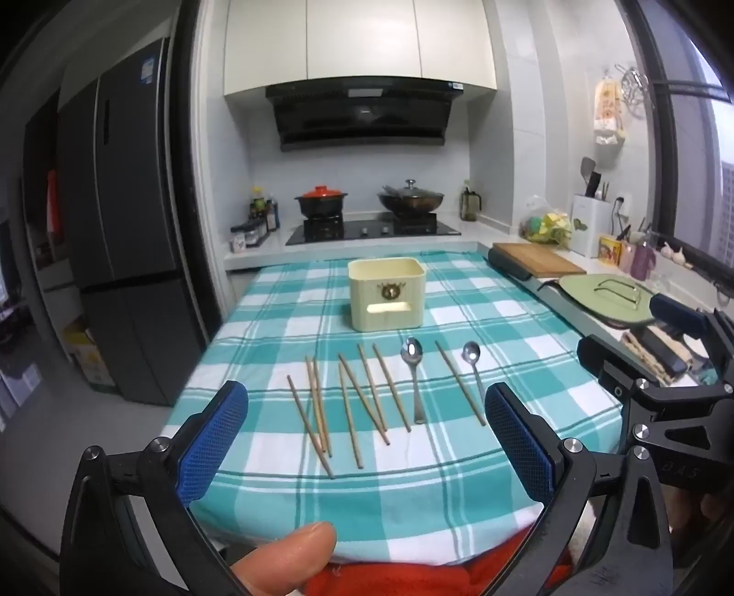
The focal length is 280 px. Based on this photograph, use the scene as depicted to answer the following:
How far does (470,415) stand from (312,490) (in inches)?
9.86

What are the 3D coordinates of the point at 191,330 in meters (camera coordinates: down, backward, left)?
(0.117, -1.071, 0.757)

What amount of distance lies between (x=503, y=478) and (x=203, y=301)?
1.135 metres

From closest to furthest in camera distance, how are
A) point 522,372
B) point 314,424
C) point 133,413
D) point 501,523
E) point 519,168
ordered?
point 501,523
point 314,424
point 522,372
point 519,168
point 133,413

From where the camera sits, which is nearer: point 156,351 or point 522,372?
point 522,372

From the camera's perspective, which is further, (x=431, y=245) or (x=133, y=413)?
(x=133, y=413)

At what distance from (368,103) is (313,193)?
535 mm

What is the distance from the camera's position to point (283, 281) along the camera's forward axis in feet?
2.985

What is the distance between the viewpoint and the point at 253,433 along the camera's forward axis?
36.8cm

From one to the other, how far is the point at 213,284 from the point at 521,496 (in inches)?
44.21

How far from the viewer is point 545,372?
0.443 metres

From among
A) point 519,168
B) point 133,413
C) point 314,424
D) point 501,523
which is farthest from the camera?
point 133,413

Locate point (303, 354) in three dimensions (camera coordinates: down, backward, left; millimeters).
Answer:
(101, -550, 121)

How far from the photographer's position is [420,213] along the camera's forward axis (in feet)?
4.058

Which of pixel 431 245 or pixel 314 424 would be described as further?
pixel 431 245

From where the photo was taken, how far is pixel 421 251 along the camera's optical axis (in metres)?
1.074

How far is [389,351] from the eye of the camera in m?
0.548

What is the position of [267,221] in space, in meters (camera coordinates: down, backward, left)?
(-0.434, -1.390, 0.512)

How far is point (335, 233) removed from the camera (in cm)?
123.1

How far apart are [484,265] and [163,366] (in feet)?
5.073

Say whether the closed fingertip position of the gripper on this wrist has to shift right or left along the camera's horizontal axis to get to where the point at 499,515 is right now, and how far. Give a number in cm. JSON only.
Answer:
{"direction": "right", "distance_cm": 15.7}

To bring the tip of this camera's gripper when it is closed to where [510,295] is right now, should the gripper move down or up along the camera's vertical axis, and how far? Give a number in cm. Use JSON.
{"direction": "up", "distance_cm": 5.9}

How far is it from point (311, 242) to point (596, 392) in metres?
1.084

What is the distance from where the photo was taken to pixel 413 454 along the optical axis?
331 millimetres

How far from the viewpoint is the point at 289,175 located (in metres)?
1.428

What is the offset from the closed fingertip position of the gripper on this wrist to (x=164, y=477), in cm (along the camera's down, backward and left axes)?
(1.2, 8.0, 5.3)

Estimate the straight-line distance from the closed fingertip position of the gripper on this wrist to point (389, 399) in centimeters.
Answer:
32.6
